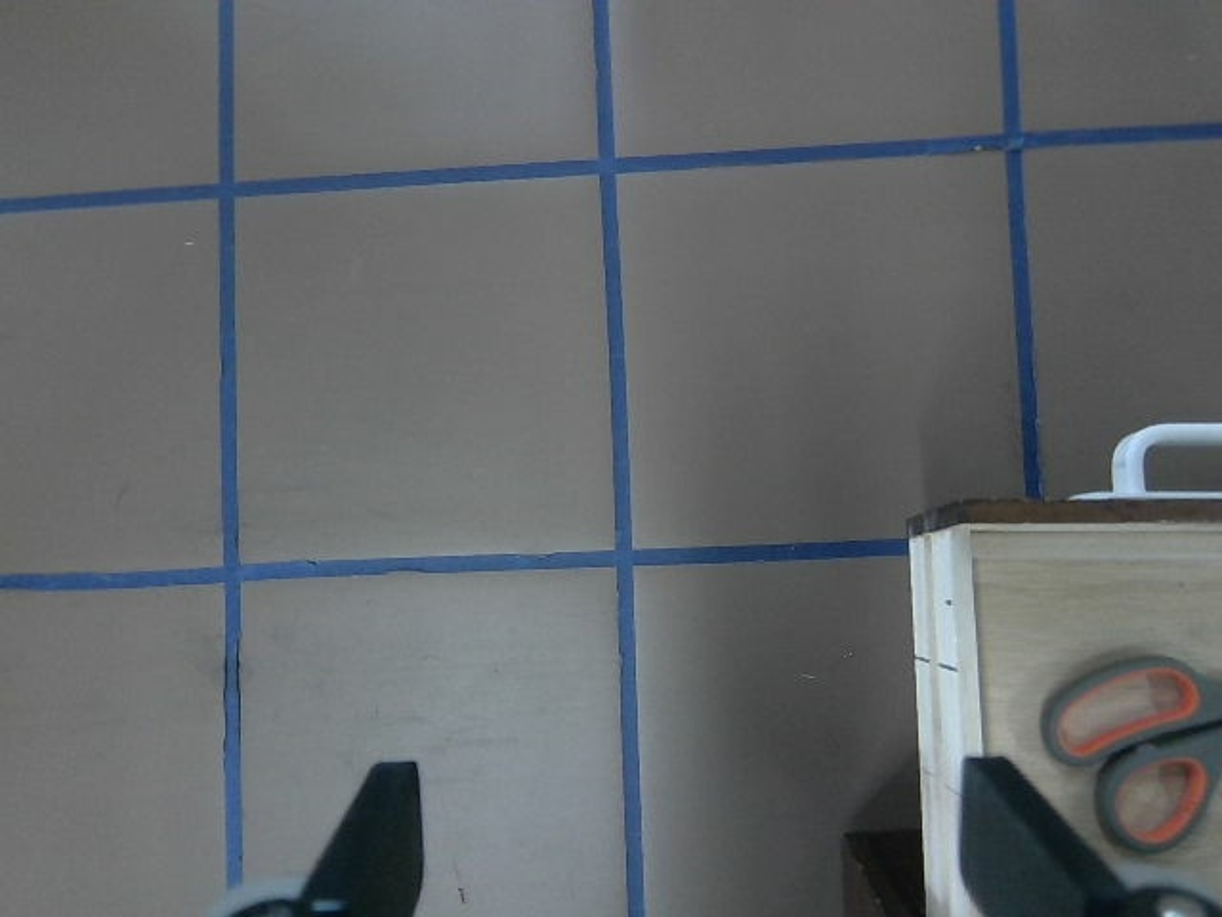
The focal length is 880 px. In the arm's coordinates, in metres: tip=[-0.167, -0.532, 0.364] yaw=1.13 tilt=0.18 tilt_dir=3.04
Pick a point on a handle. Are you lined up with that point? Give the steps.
Handle: pixel (1156, 788)
Spot straight below the gripper: (676, 599)
Error right in the picture ~ 0.209 m
Error up in the picture ~ -0.073 m
Picture right, in the arm's axes = (cos(yaw), sin(yaw)) = (cos(1.13), sin(1.13)) = (0.427, 0.904)
Picture up, in the arm's axes = (-sin(yaw), cos(yaw)) = (-0.904, 0.427)
Move = error right * picture right + error up * picture up = 0.209 * (0.427, 0.904) + (-0.073) * (-0.904, 0.427) = (0.155, 0.158) m
New position = tip + move = (-0.167, -0.532) + (0.155, 0.158) = (-0.012, -0.374) m
Distance to move = sqrt(0.155**2 + 0.158**2) = 0.221 m
Lined up (within 0.02 m)? 0.221 >= 0.02, so no
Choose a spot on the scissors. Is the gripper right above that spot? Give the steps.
Scissors: pixel (1142, 715)
Spot straight below the gripper: (676, 599)
Error right in the picture ~ 0.204 m
Error up in the picture ~ -0.042 m
Picture right, in the arm's axes = (cos(yaw), sin(yaw)) = (cos(1.13), sin(1.13)) = (0.427, 0.904)
Picture up, in the arm's axes = (-sin(yaw), cos(yaw)) = (-0.904, 0.427)
Move = error right * picture right + error up * picture up = 0.204 * (0.427, 0.904) + (-0.042) * (-0.904, 0.427) = (0.125, 0.166) m
New position = tip + move = (-0.167, -0.532) + (0.125, 0.166) = (-0.042, -0.366) m
Distance to move = sqrt(0.125**2 + 0.166**2) = 0.208 m
Lined up (within 0.02 m)? 0.208 >= 0.02, so no
